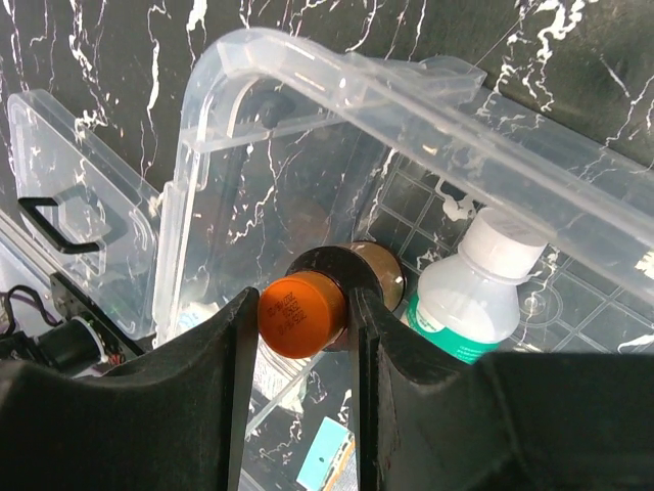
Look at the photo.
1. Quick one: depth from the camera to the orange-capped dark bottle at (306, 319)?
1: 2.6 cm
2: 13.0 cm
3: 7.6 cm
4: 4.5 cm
2: 13.0 cm
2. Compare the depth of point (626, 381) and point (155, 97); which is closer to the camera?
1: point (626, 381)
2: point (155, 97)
1: point (626, 381)
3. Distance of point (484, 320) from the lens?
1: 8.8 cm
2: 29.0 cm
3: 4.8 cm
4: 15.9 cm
4: 15.9 cm
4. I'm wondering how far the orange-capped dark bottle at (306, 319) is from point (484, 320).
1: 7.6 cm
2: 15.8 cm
1: 7.6 cm
